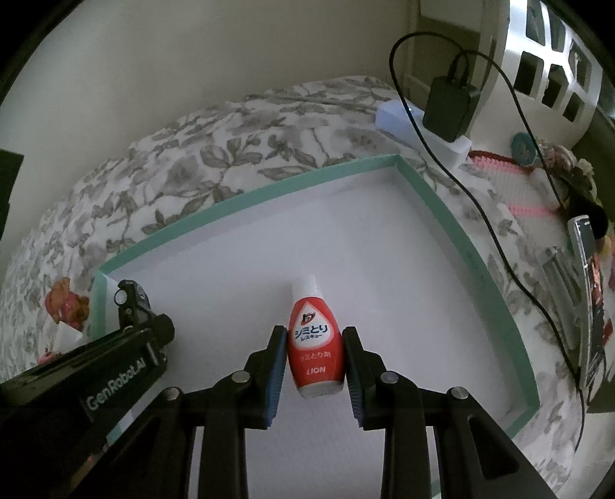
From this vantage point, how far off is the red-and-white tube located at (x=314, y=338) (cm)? Around 10.7 centimetres.
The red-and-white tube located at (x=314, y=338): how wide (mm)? 26 millimetres or so.
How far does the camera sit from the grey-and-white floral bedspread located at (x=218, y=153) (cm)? 23.4 centimetres or so.
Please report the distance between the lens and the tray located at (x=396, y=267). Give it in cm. It's about 16.2 centimetres away.
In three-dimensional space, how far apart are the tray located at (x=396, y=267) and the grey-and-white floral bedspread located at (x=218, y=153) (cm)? Around 22.6 centimetres.
